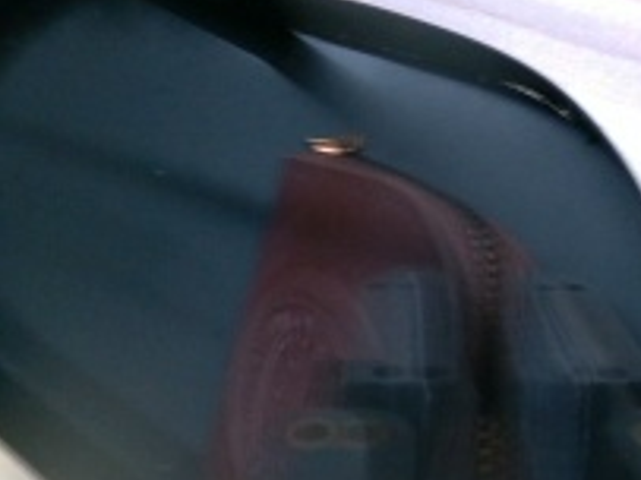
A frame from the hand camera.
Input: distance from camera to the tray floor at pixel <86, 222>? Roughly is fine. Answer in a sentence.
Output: From the lens, the tray floor at pixel <86, 222> is about 251 mm away.
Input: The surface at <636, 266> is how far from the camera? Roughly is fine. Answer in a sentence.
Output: The distance from the camera to the surface at <636, 266> comes out to 147 mm.
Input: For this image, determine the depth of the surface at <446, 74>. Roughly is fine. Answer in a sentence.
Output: Judging by eye, the surface at <446, 74> is 178 mm from the camera.
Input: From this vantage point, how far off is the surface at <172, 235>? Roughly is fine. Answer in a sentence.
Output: The depth of the surface at <172, 235> is 227 mm.
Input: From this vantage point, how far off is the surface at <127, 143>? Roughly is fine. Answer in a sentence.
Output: The distance between the lens and the surface at <127, 143> is 244 mm.
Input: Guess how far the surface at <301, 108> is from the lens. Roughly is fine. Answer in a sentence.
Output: In camera coordinates, the surface at <301, 108> has a depth of 204 mm.
